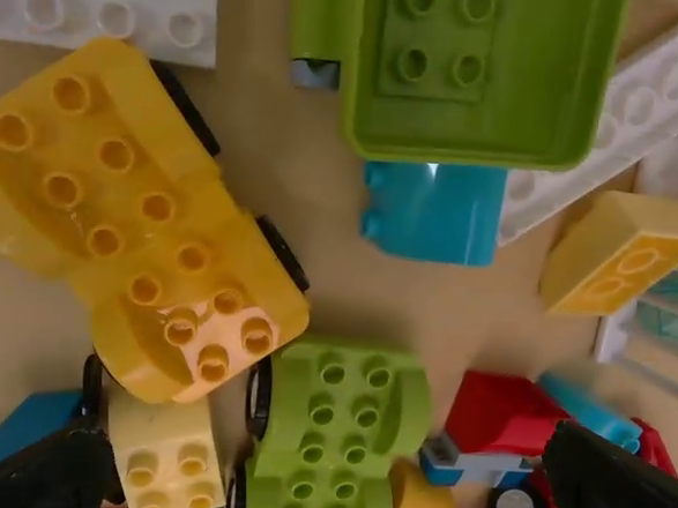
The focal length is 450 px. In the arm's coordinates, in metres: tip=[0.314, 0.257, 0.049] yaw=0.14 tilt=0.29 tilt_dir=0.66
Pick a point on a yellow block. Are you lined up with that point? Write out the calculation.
Yellow block: at (626, 245)
Spot straight below the gripper: (285, 343)
Error right in the image ≈ 0.112 m
Error up in the image ≈ 0.028 m
Image right, in the arm's axes = (cos(yaw), sin(yaw)) = (cos(0.14), sin(0.14)) = (0.990, 0.140)
Image up, in the arm's axes = (-sin(yaw), cos(yaw)) = (-0.140, 0.990)
Move = error right · image right + error up · image up = 0.112 · (0.990, 0.140) + 0.028 · (-0.140, 0.990) = (0.107, 0.043) m
New position = tip + move = (0.314, 0.257) + (0.107, 0.043) = (0.421, 0.300) m
Length of the move = √(0.107² + 0.043²) = 0.115 m
Lined up (within 0.02 m)? 0.115 ≥ 0.02, so no
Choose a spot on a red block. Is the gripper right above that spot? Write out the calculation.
Red block: at (500, 412)
Spot straight below the gripper: (285, 343)
Error right in the image ≈ 0.081 m
Error up in the image ≈ -0.037 m
Image right, in the arm's axes = (cos(yaw), sin(yaw)) = (cos(0.14), sin(0.14)) = (0.990, 0.140)
Image up, in the arm's axes = (-sin(yaw), cos(yaw)) = (-0.140, 0.990)
Move = error right · image right + error up · image up = 0.081 · (0.990, 0.140) + (-0.037) · (-0.140, 0.990) = (0.085, -0.025) m
New position = tip + move = (0.314, 0.257) + (0.085, -0.025) = (0.399, 0.232) m
Length of the move = √(0.085² + (-0.025)²) = 0.089 m
Lined up (within 0.02 m)? 0.089 ≥ 0.02, so no
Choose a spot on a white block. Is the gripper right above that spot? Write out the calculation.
White block: at (173, 29)
Spot straight below the gripper: (285, 343)
Error right in the image ≈ -0.025 m
Error up in the image ≈ 0.089 m
Image right, in the arm's axes = (cos(yaw), sin(yaw)) = (cos(0.14), sin(0.14)) = (0.990, 0.140)
Image up, in the arm's axes = (-sin(yaw), cos(yaw)) = (-0.140, 0.990)
Move = error right · image right + error up · image up = -0.025 · (0.990, 0.140) + 0.089 · (-0.140, 0.990) = (-0.037, 0.085) m
New position = tip + move = (0.314, 0.257) + (-0.037, 0.085) = (0.277, 0.342) m
Length of the move = √((-0.037)² + 0.085²) = 0.093 m
Lined up (within 0.02 m)? 0.093 ≥ 0.02, so no
